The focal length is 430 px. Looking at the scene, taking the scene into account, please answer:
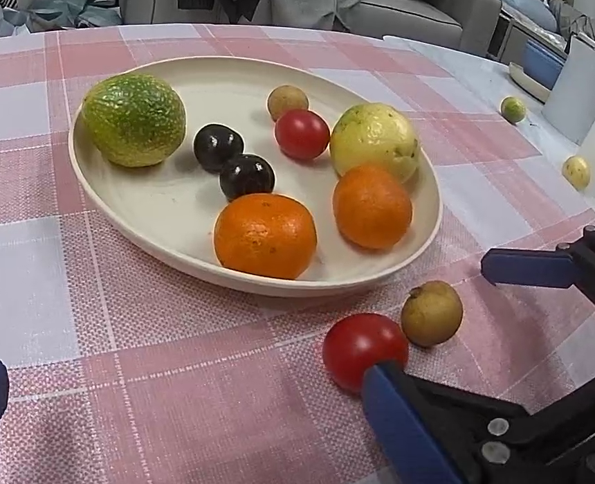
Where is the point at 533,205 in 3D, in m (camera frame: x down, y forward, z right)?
(-0.027, 0.303, 0.192)

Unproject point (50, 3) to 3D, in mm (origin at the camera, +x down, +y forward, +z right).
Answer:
(-873, 1161, -829)

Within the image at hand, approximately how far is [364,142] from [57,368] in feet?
0.552

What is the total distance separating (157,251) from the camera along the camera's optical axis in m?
0.142

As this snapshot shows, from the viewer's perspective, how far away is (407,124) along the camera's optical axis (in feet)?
0.700

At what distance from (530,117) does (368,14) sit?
2.056 feet

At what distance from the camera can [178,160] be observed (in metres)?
0.213

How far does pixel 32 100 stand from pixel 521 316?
0.326m

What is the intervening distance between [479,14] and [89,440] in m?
1.759

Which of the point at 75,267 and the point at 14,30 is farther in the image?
the point at 14,30

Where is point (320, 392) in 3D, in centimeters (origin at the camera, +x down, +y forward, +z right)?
(5.5, 15.0, 1.0)

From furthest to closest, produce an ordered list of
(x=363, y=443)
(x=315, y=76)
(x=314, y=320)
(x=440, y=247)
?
1. (x=315, y=76)
2. (x=440, y=247)
3. (x=314, y=320)
4. (x=363, y=443)

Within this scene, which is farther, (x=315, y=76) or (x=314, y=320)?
(x=315, y=76)

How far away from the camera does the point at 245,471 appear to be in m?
0.122

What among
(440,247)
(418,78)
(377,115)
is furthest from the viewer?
(418,78)

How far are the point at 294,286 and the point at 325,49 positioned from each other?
0.336 metres

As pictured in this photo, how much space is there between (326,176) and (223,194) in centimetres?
6.4

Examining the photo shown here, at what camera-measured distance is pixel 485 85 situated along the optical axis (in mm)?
816

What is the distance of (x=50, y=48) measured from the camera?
11.36 inches

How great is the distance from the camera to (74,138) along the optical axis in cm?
17.0

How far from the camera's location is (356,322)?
0.144 m

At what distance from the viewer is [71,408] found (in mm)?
117

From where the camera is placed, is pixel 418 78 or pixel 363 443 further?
pixel 418 78
